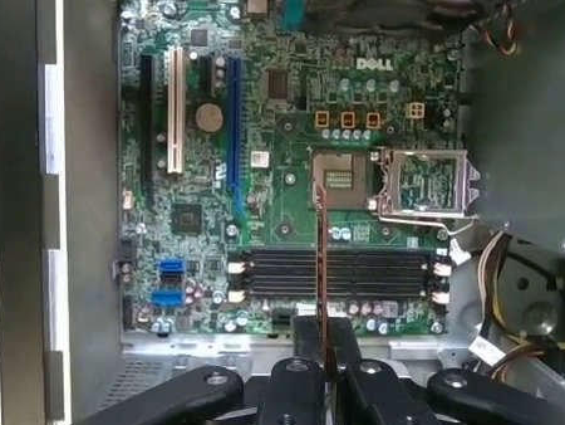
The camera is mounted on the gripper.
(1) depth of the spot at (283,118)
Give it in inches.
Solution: 14.1in.
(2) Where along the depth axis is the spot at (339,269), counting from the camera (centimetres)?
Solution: 36.8cm.
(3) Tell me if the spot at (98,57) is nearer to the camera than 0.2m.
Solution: No.
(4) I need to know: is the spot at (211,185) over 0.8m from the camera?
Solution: No.
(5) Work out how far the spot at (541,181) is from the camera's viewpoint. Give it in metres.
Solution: 0.265m.
